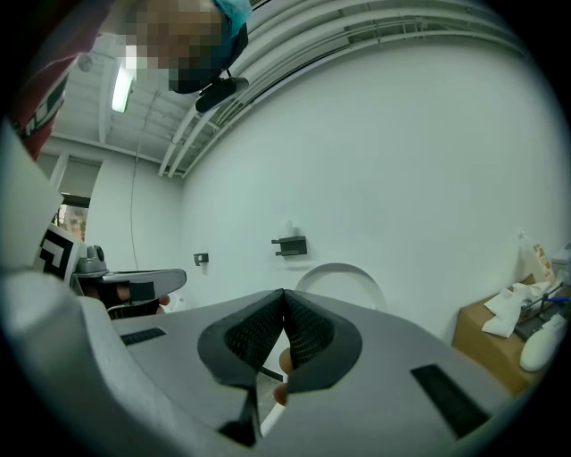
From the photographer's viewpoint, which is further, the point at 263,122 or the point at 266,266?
the point at 263,122

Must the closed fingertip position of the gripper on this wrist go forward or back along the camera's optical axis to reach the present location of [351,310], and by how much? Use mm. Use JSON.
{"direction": "back", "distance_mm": 35}

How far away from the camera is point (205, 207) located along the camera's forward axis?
4.476 feet

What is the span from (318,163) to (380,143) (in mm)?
341

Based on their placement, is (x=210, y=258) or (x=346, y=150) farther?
(x=210, y=258)

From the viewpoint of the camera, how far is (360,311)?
0.226 ft

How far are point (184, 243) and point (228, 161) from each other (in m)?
1.344

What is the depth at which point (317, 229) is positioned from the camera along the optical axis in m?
0.669

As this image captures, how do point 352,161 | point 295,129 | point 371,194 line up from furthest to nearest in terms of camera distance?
1. point 295,129
2. point 352,161
3. point 371,194

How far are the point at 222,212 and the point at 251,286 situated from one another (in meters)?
0.692

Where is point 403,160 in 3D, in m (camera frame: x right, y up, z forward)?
(0.534, 0.298, 0.463)

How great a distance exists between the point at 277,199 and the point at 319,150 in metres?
0.385

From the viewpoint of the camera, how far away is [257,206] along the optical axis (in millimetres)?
915

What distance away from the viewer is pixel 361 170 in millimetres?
572

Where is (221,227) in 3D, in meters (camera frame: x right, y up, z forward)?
(-0.586, -0.018, 1.134)

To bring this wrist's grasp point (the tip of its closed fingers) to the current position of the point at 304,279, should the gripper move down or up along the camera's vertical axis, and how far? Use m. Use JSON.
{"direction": "down", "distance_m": 0.149}

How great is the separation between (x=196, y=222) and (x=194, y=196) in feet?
1.423

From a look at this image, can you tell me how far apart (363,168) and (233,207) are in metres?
0.967

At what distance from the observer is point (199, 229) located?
139.3cm

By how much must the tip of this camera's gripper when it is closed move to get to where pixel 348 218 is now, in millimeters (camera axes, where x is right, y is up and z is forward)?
(291, 85, 483)

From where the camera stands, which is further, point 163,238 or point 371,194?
point 163,238

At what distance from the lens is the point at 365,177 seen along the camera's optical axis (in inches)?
22.08

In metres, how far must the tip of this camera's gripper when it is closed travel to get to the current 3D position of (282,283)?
0.699

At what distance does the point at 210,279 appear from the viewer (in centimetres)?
117.8

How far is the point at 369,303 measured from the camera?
1.165 feet

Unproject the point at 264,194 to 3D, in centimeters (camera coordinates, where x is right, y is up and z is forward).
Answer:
(-15.3, 21.1, 89.3)

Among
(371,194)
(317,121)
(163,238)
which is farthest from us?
(163,238)
